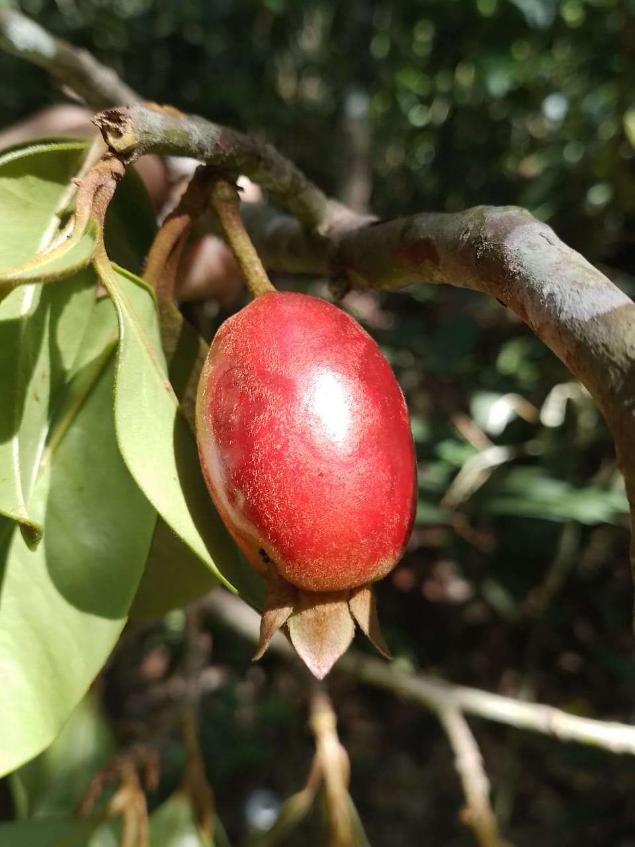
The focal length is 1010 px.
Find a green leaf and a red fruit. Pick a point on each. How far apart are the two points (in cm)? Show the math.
Green leaf: pixel (167, 439), depth ≈ 11.9 cm
Red fruit: pixel (305, 445), depth ≈ 11.3 cm
Gap in the image plane ≈ 1.6 cm
Depth gap = 11.9 − 11.3 = 0.6 cm
Total distance = √(gap in the image plane² + depth gap²) = √(1.6² + 0.6²) = 1.7 cm
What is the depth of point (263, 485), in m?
0.114
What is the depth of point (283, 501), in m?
0.113
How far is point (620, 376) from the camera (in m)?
0.096
